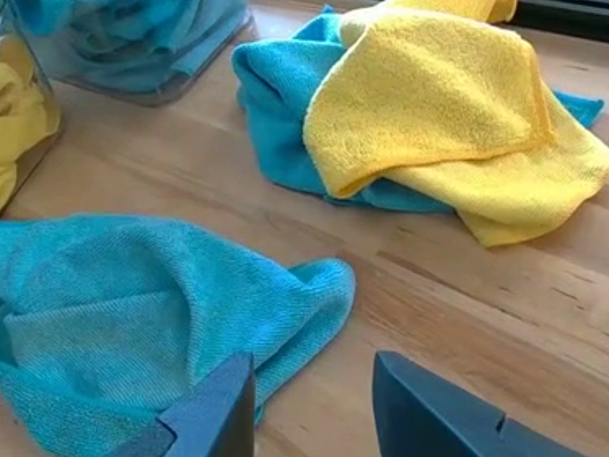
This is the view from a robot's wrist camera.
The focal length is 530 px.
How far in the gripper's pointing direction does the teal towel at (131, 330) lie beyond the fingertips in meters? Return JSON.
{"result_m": 0.187}
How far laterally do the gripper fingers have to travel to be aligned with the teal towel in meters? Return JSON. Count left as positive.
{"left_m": 0.094}
